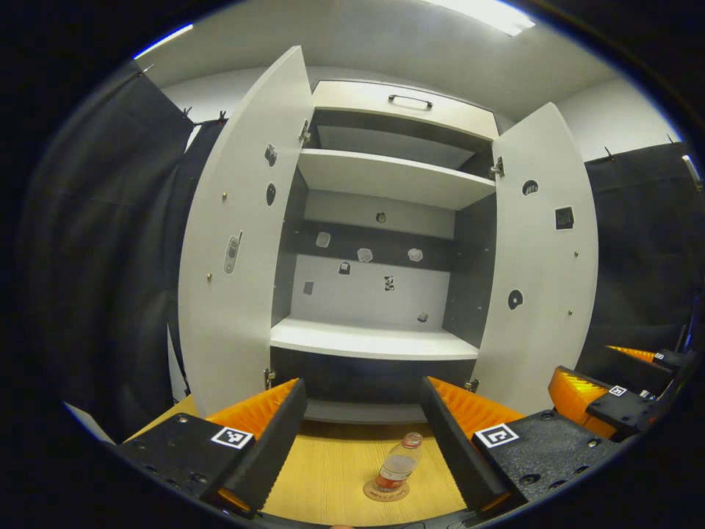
sensor-to-open cabinet located at [376, 242] distance: 737 mm.
point [512, 414] camera range: 73 mm.
point [526, 151] depth: 331 mm.
point [346, 415] or point [276, 99] in front: Point [276, 99].
point [544, 375] or point [498, 239] in front: Point [544, 375].
point [479, 325] distance from lens: 490 mm.
